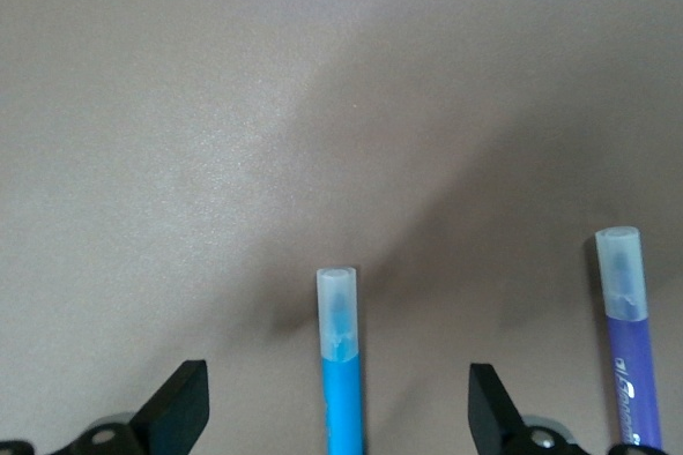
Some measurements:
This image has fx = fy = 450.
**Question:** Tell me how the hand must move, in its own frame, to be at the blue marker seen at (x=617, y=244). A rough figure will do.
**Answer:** Right 4 in, then up 2 in, then forward 1 in.

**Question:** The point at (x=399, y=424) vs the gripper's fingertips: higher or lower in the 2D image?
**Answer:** Lower.

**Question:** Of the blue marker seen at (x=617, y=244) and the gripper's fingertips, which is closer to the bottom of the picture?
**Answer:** The gripper's fingertips.

